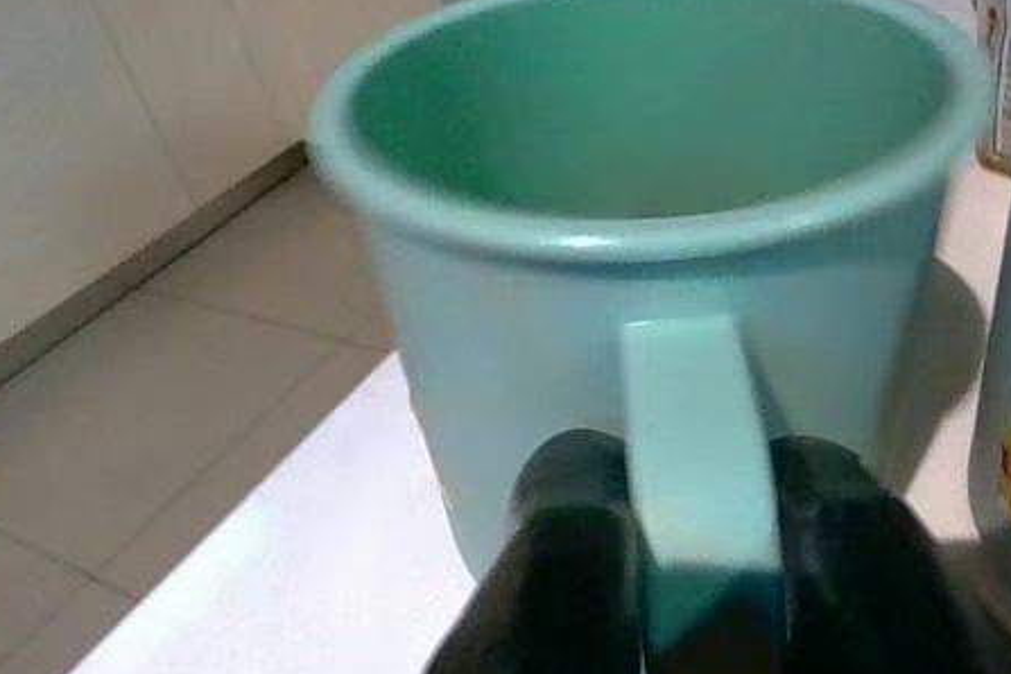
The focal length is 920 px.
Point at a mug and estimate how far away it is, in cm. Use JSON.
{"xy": [616, 245], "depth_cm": 9.0}
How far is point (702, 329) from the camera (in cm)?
9.4
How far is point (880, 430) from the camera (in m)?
0.146
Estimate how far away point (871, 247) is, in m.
0.103
